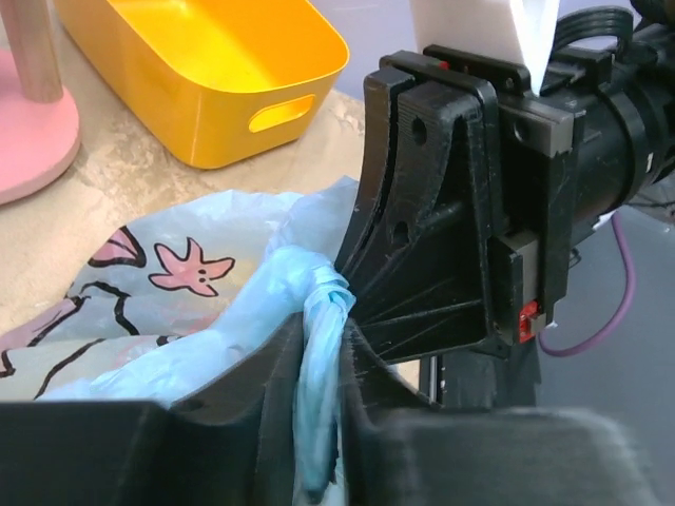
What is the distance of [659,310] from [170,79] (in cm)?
70.5

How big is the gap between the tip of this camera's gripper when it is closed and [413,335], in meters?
0.04

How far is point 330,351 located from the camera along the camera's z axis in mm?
117

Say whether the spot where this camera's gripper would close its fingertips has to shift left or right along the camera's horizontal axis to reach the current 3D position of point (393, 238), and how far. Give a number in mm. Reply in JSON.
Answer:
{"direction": "right", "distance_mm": 24}

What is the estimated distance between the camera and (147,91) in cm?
37.2

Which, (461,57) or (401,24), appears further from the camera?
(401,24)

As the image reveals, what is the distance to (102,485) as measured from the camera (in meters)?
0.03

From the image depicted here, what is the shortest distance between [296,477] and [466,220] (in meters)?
0.09

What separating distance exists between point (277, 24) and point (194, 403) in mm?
521

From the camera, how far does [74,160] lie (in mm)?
376

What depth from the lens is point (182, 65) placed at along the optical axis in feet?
1.61

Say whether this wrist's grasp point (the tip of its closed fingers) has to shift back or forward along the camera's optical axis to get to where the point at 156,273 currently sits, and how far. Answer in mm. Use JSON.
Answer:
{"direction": "forward", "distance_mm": 116}

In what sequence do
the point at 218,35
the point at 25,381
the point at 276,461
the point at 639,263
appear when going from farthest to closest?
the point at 639,263
the point at 218,35
the point at 25,381
the point at 276,461

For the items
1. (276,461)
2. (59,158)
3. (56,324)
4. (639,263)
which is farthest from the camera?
(639,263)

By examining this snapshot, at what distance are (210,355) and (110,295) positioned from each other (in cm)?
14.2

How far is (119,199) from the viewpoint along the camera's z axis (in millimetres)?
373

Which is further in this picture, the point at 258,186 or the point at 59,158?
the point at 258,186

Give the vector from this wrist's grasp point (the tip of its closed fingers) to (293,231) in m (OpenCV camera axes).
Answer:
(-0.014, -0.035, 0.035)

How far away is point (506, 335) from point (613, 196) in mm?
61

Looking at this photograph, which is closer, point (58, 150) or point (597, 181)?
point (597, 181)

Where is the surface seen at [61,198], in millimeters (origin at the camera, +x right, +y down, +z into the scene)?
(-245, -50, 353)

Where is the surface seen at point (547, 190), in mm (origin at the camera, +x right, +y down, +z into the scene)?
(56, -18, 111)

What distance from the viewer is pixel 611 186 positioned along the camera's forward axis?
13.6cm

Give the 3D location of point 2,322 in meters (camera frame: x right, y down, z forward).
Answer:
(-0.244, 0.047, 0.290)

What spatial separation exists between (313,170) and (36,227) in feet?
0.92

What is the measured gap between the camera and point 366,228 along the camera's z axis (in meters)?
0.15

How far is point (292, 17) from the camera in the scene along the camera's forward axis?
1.556 feet
